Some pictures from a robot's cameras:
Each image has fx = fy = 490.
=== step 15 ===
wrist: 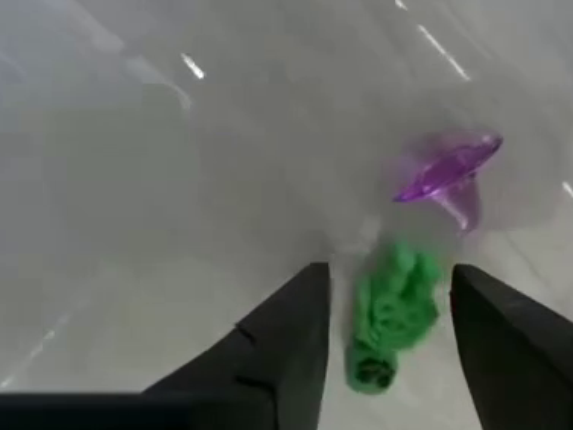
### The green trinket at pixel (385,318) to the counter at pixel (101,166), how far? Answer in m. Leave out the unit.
0.064

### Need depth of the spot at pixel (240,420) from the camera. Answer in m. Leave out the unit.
0.045

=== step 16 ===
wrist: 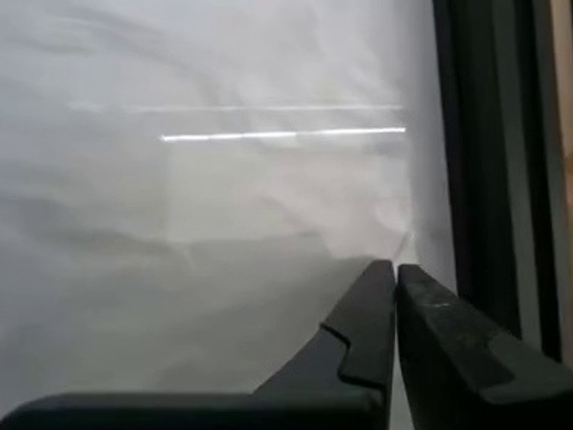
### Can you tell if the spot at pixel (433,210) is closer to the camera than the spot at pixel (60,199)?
no

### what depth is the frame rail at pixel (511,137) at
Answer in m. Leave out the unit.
0.105

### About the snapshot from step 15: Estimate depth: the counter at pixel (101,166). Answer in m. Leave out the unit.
0.102

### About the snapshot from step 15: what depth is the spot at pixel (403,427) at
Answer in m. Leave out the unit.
0.124

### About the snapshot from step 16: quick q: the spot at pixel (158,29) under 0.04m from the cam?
no

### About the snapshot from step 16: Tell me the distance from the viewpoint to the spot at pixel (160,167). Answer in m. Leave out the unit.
0.093

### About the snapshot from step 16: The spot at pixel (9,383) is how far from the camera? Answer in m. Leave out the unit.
0.086

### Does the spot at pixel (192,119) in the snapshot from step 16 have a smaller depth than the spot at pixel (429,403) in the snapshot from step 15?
yes

